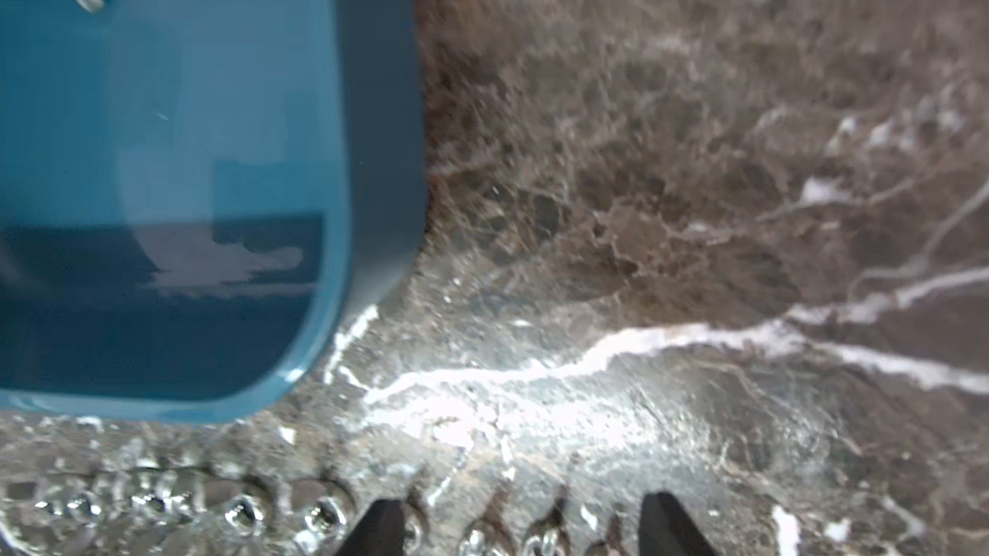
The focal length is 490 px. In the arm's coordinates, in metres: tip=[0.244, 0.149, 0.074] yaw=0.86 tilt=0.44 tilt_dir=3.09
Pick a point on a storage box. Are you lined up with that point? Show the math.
Storage box: at (364, 113)
Spot straight below the gripper: (573, 389)
Offset right in the image: about -0.038 m
Offset up in the image: about 0.077 m
Image right, in the arm's axes = (cos(yaw), sin(yaw)) = (cos(0.86), sin(0.86)) = (0.652, 0.758)
Image up, in the arm's axes = (-sin(yaw), cos(yaw)) = (-0.758, 0.652)
Move = offset right * image right + offset up * image up = -0.038 * (0.652, 0.758) + 0.077 * (-0.758, 0.652) = (-0.083, 0.021) m
Target = tip + move = (0.244, 0.149) + (-0.083, 0.021) = (0.161, 0.170) m
Length of the move = sqrt((-0.083)^2 + 0.021^2) = 0.086 m
Lined up (within 0.02 m)? 0.086 >= 0.02, so no
